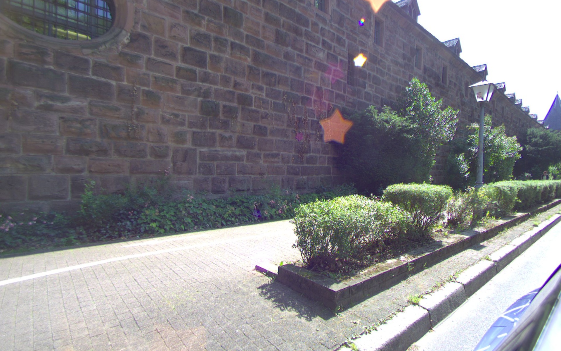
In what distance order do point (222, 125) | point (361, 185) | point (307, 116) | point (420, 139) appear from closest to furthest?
1. point (222, 125)
2. point (307, 116)
3. point (420, 139)
4. point (361, 185)

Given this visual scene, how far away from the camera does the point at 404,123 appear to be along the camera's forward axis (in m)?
10.7

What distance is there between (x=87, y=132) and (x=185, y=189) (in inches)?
96.0

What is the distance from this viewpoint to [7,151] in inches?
204

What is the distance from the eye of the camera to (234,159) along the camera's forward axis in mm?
8336

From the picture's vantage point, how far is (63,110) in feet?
18.7

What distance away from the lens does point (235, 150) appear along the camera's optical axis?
8.30 metres

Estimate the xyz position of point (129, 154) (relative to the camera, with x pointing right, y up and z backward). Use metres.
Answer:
(-3.28, 0.38, -6.49)

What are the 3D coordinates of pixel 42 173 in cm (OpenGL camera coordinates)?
(-445, -3, -551)

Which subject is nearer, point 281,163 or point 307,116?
point 281,163

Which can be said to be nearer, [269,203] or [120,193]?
[120,193]

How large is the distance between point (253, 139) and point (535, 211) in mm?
8875

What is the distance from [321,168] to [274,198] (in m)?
3.58

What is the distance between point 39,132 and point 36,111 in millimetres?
378

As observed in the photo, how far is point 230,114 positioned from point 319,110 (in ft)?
12.7

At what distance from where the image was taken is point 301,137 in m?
10.1

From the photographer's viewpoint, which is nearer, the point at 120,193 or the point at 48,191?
the point at 48,191

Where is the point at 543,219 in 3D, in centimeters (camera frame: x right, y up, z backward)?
(759, -129, -825)

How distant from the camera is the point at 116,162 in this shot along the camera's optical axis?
6298mm

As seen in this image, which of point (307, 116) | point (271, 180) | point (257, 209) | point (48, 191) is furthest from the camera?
point (307, 116)

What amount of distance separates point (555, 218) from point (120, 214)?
11830 mm

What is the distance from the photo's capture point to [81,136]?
5.93m

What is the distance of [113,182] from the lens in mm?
6284
